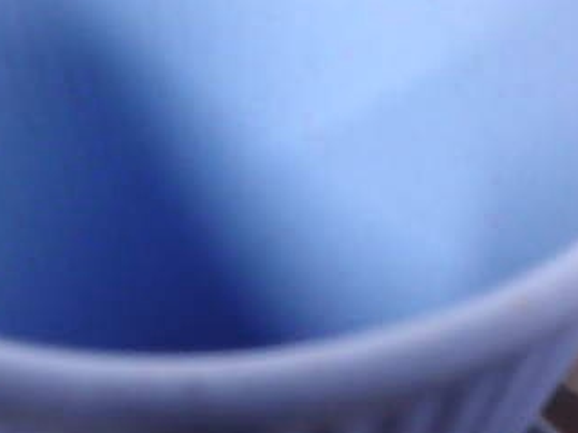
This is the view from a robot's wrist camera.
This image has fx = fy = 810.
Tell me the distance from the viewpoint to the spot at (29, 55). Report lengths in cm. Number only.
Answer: 9.6
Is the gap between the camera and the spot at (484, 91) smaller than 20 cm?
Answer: yep
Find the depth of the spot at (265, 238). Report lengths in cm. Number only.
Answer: 12.1
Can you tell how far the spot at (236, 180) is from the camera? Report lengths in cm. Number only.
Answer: 11.6
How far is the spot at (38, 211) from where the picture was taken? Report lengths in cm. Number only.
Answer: 10.6
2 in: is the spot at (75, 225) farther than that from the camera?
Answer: yep
